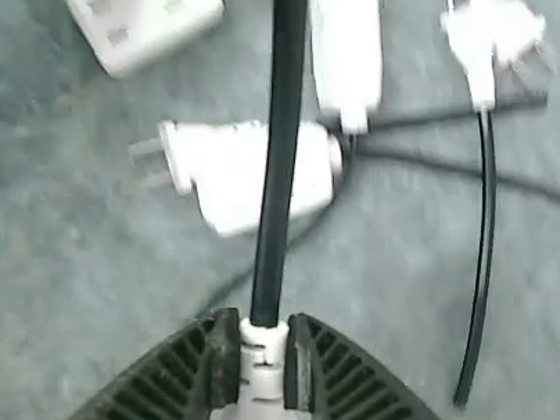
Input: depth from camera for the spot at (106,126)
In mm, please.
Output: approx. 246 mm
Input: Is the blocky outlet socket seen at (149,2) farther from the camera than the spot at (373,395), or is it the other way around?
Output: the blocky outlet socket seen at (149,2)
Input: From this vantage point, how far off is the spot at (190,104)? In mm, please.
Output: approx. 254 mm
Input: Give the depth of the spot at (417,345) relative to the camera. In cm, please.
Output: approx. 27.0 cm
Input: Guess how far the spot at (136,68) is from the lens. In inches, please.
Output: approx. 9.8 in
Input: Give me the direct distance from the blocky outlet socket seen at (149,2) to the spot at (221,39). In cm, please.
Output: approx. 3.1 cm
